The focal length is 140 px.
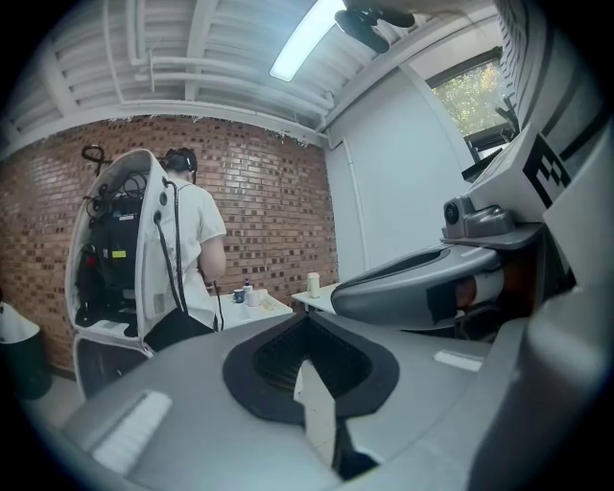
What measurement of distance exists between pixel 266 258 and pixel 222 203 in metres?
0.583

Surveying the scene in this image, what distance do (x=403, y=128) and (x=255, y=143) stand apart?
137.3 cm

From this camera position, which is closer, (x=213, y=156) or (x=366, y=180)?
(x=213, y=156)

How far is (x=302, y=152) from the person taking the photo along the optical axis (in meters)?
1.542

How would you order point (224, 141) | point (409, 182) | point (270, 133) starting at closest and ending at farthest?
point (409, 182) < point (224, 141) < point (270, 133)

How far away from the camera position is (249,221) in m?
1.165

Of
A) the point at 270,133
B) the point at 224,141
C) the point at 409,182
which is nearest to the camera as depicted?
the point at 409,182

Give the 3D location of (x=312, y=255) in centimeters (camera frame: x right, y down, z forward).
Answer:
(5.7, 13.0, 147.9)

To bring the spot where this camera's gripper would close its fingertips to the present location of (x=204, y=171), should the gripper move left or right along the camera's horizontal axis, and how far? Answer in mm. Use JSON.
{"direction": "left", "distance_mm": 846}

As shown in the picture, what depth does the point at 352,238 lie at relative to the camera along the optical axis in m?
1.472

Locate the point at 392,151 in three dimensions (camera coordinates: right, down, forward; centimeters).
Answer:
(74.9, -80.3, 102.6)

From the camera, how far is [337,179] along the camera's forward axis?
1.607 metres

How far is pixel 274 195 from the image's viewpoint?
51.64 inches

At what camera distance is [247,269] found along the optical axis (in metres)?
1.115

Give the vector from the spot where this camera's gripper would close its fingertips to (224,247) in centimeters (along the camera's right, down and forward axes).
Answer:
(-64.4, -1.5, 92.8)

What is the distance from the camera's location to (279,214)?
1322 millimetres

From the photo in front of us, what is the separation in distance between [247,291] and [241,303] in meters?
0.104

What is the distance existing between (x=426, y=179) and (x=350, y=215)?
78.6 cm

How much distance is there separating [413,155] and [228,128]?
1671 mm

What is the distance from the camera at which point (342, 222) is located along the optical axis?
1.588m

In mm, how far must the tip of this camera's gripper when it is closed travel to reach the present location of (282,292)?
1241

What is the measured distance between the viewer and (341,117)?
143.5 centimetres

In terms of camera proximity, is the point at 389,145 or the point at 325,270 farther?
the point at 325,270

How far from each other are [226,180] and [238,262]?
2.274 feet

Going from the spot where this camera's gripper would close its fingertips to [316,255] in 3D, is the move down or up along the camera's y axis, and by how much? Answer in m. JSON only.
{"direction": "down", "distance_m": 0.079}

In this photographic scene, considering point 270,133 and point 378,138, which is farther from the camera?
point 270,133

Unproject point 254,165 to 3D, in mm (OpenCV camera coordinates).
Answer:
(-488, -729, 1220)
